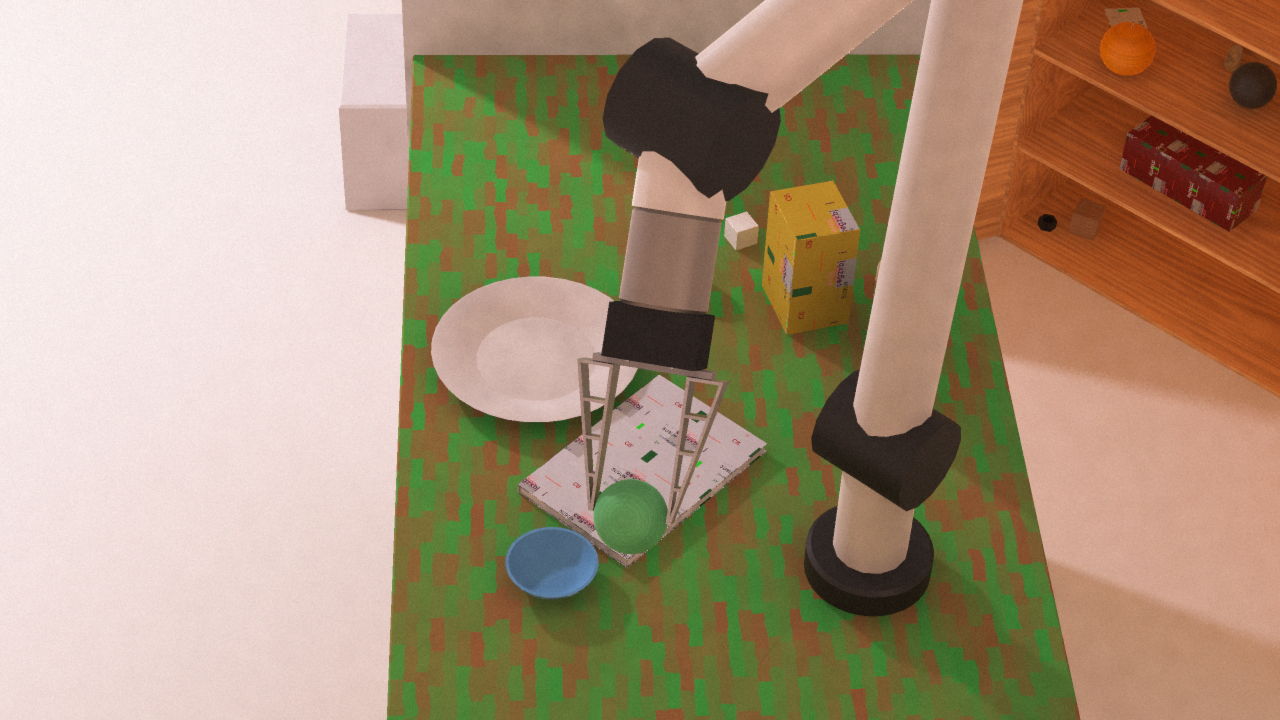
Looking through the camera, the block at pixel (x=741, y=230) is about 2.57 m away.
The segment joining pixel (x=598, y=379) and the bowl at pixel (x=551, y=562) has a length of 0.24 m.
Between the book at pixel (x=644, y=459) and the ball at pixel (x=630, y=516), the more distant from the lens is the book.
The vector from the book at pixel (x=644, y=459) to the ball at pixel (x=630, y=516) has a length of 0.54 m.
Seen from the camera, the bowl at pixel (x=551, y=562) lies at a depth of 2.25 m.
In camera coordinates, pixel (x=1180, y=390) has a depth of 3.57 m.
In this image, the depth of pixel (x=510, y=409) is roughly 2.38 m.
